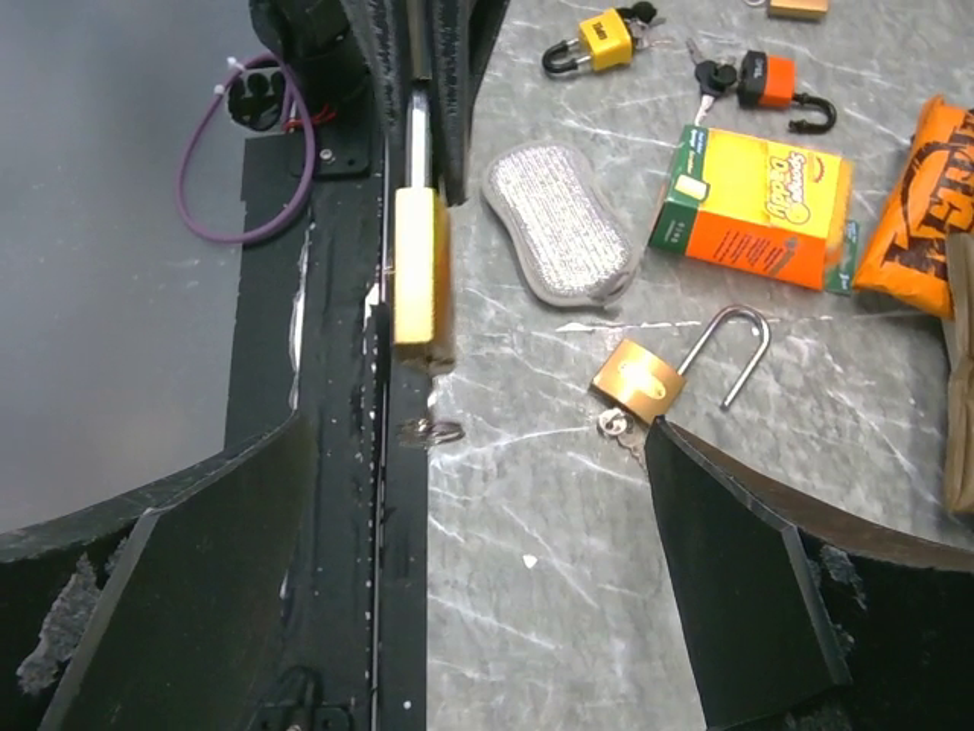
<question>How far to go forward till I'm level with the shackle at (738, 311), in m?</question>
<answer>0.248 metres forward.</answer>
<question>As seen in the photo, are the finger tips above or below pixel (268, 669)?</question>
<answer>The finger tips appear above pixel (268, 669) in the photo.</answer>
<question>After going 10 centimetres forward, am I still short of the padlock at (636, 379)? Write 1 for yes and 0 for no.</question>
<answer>1</answer>
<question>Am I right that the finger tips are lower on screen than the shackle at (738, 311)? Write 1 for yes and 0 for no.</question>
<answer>1.</answer>
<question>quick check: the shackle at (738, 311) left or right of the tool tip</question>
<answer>Looks like right.</answer>
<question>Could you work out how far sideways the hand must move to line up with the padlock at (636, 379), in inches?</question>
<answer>It's 4.1 inches to the right.</answer>
